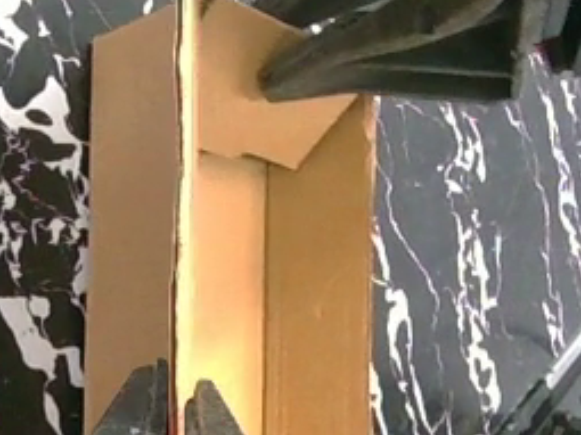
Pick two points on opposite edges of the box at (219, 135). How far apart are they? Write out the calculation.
Real size ≈ 9.9 cm
Edge pixels: (91, 135), (371, 136)
Size in the image = √((371 − 91)² + (136 − 135)²) = 280 px
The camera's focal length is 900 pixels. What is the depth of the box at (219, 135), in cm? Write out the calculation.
Distance = focal length × real size ÷ size in the image = 900 × 9.9 ÷ 280 = 31.8 cm
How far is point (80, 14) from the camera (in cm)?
29.4
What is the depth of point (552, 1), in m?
0.210
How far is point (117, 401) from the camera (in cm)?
12.9
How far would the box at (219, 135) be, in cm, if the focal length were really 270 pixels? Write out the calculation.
Distance = focal length × real size ÷ size in the image = 270 × 9.9 ÷ 280 = 9.5 cm
